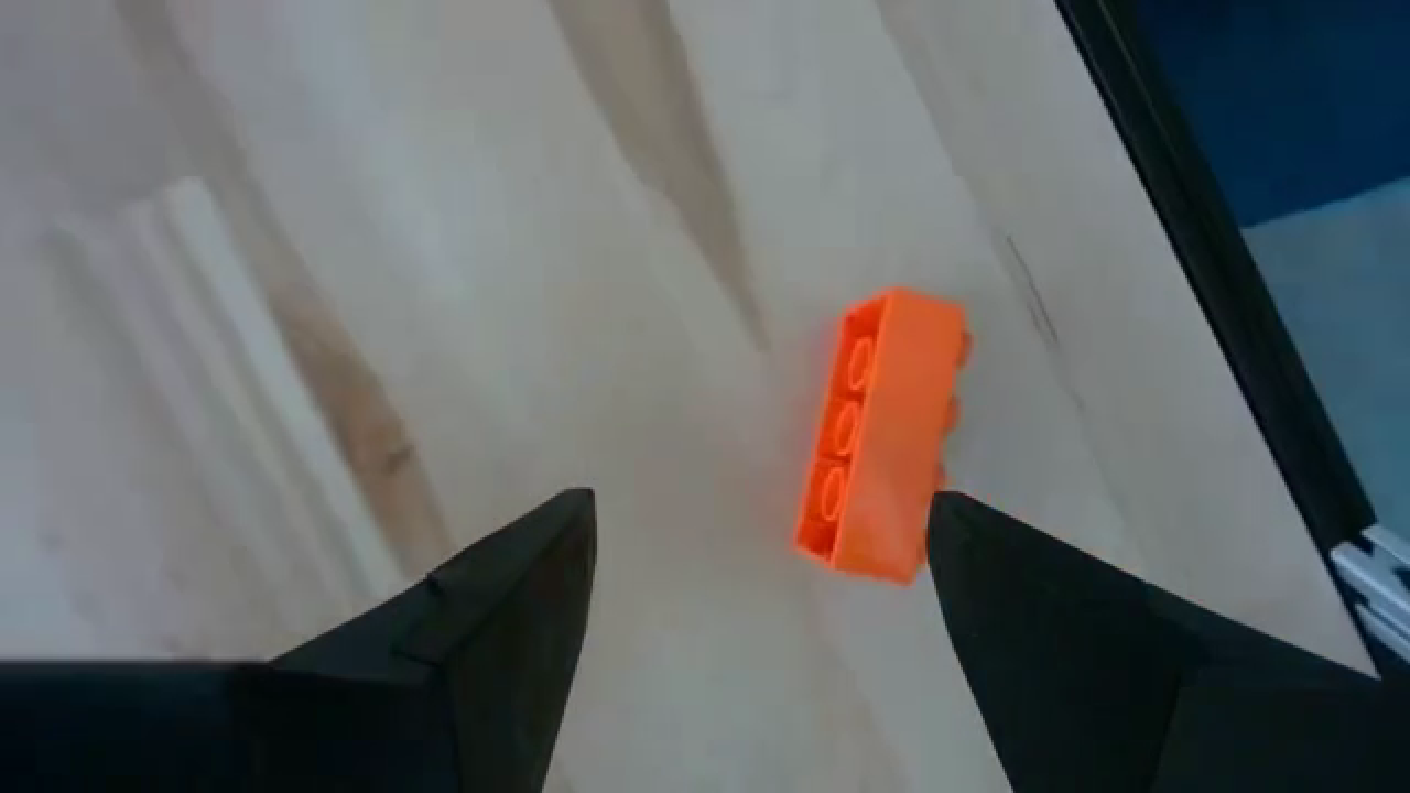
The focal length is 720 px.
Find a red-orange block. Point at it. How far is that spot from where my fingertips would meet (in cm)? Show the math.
Where the fingertips would meet: pixel (776, 528), depth ≈ 11.0 cm
Red-orange block: pixel (884, 432), depth ≈ 15.3 cm
Ahead = object depth - fingertip depth = 15.3 - 11.0 = 4.3 cm
Right of the fingertips ≈ 2.7 cm
Down from the fingertips ≈ -1.3 cm
Distance = sqrt(ahead^2 + right^2 + down^2) = sqrt(4.3^2 + 2.7^2 + (-1.3)^2) = 5.2 cm
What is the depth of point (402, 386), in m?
0.172
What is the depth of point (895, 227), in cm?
19.4
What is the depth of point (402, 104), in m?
0.175
